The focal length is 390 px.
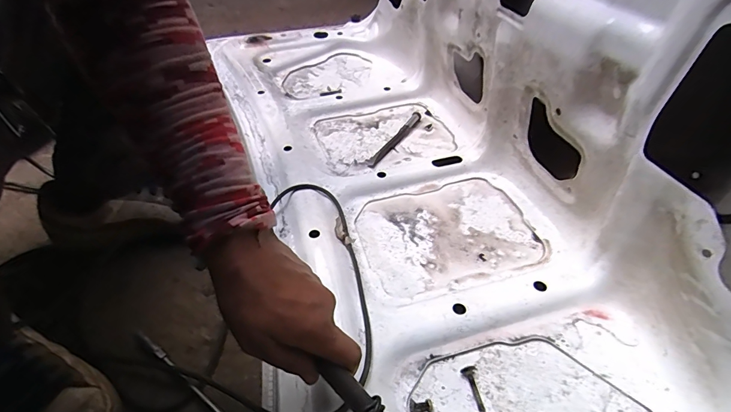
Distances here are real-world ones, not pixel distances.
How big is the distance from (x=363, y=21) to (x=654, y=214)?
0.81 m

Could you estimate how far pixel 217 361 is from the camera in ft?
1.33

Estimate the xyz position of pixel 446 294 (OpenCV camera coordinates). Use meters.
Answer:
(0.093, 0.104, 0.457)

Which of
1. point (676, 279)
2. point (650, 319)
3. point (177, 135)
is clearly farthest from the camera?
point (650, 319)

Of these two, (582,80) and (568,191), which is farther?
(568,191)

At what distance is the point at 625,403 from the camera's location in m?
0.37

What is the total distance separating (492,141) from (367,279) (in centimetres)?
30.9

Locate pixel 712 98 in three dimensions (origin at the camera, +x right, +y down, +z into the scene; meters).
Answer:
(0.317, -0.098, 0.381)

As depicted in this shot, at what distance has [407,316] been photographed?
427 millimetres

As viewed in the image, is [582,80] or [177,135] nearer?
[177,135]

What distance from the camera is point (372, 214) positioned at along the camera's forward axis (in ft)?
1.87

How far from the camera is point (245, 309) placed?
0.866 feet

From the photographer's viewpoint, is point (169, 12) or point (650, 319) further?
point (650, 319)

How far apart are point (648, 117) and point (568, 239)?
19.5 centimetres

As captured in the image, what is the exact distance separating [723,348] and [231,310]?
39.3 centimetres

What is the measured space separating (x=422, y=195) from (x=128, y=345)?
43.2 cm

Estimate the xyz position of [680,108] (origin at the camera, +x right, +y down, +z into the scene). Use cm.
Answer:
(31.5, -9.7, 41.3)

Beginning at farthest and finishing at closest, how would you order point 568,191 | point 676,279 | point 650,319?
point 568,191 > point 650,319 > point 676,279

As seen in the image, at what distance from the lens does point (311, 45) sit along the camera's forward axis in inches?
36.95

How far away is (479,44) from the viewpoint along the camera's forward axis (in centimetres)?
59.8

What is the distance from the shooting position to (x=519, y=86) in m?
0.53

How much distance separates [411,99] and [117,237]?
22.57 inches

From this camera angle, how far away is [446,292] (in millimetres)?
463
